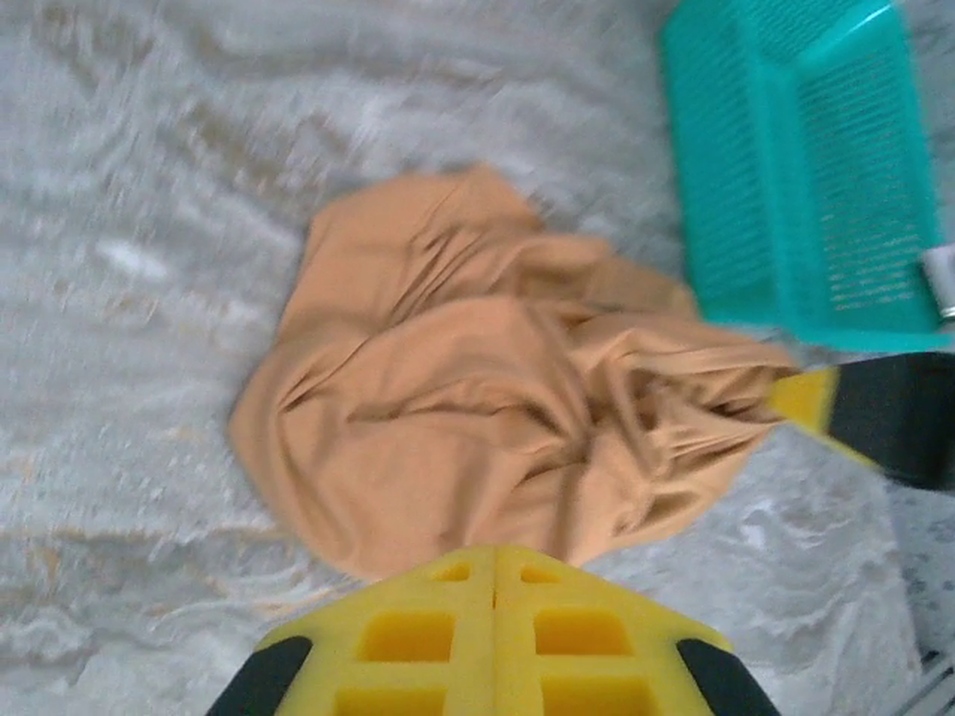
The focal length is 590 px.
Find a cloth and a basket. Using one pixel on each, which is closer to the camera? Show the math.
Cloth: pixel (479, 379), depth: about 33.8 cm
Basket: pixel (808, 194), depth: about 61.3 cm
Depths: 33.8 < 61.3
Answer: cloth
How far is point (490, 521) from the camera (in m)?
0.323
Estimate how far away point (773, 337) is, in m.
0.556
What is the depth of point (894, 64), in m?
0.555
